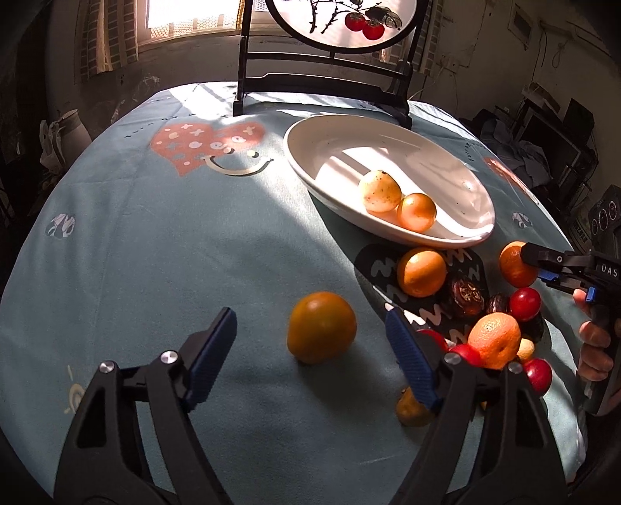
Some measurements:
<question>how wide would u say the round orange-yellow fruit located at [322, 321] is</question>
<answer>approximately 3.9 centimetres</answer>
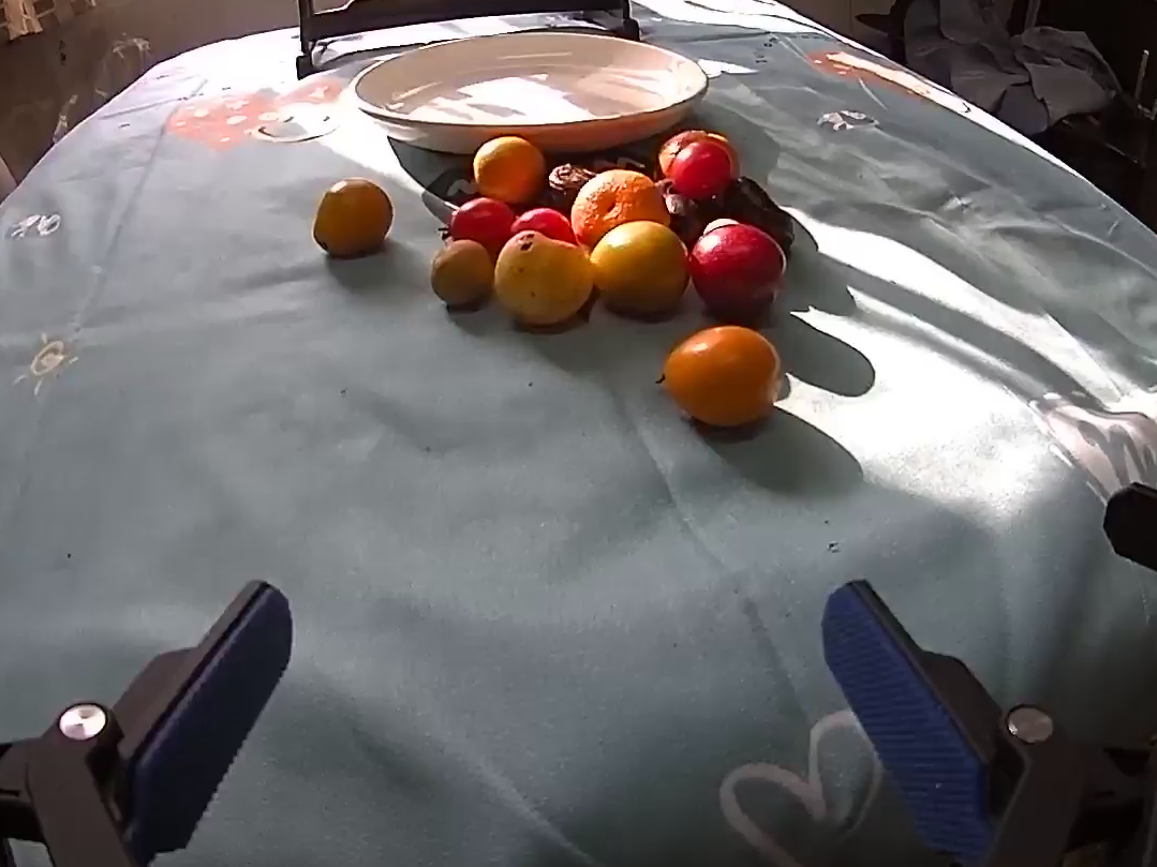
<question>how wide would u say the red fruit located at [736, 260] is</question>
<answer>approximately 3.9 centimetres</answer>
